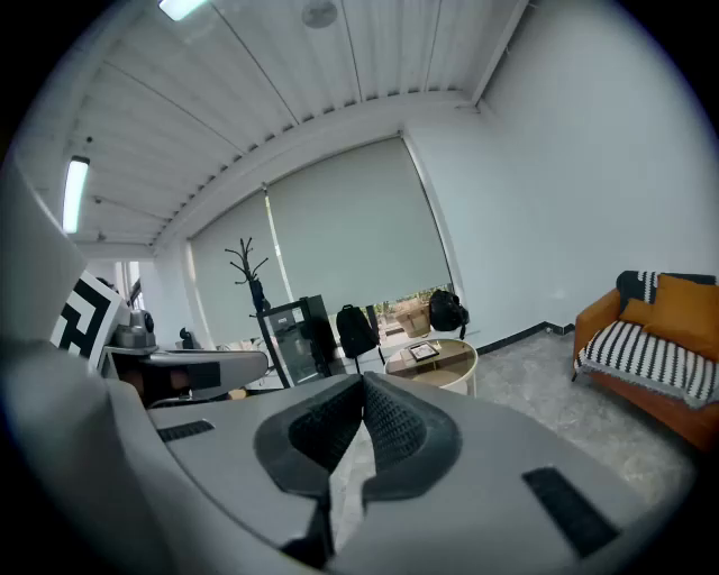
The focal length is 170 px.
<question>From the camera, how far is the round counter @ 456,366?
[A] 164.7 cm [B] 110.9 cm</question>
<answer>[B]</answer>
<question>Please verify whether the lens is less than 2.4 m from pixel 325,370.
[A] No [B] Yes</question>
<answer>[B]</answer>
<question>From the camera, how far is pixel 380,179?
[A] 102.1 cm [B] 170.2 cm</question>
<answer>[B]</answer>
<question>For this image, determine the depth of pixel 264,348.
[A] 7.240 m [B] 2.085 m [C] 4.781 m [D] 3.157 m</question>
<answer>[B]</answer>
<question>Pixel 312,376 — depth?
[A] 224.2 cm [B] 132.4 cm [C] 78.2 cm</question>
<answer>[B]</answer>
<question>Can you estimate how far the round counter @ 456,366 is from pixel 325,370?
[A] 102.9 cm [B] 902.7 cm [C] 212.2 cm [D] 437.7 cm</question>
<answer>[A]</answer>
